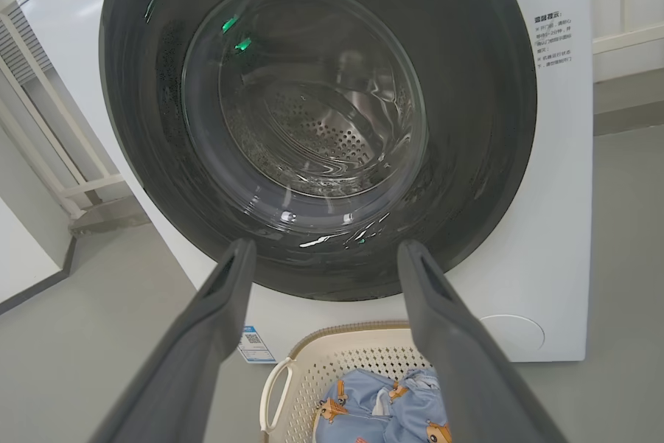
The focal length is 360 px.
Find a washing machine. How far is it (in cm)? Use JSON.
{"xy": [324, 74], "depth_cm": 40.8}
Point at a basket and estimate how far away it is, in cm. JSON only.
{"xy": [370, 346], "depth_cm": 55.6}
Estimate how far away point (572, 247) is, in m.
0.410
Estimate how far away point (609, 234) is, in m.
0.700
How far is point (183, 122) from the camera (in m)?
0.457
